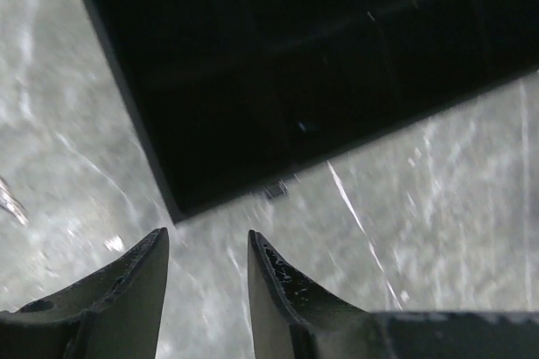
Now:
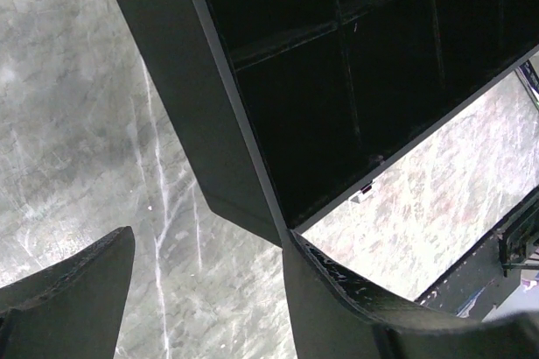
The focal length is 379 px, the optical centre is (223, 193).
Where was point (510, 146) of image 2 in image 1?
out of view
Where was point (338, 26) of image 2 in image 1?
moved
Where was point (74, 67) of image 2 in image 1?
[204, 335]
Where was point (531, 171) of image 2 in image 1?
out of view
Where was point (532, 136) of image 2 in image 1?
out of view
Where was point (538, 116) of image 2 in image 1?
out of view
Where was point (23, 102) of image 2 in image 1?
out of view
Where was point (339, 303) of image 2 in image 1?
on the gripper
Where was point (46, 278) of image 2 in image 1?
on the gripper
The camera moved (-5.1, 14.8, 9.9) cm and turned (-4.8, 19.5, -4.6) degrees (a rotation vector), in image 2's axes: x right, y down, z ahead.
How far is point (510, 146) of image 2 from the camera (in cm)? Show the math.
In image 1: out of view, so can't triangulate
Depth by eye ≈ 44.9 cm
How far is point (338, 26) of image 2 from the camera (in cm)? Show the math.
In image 1: it moved, so can't triangulate
Depth by eye ≈ 20.0 cm
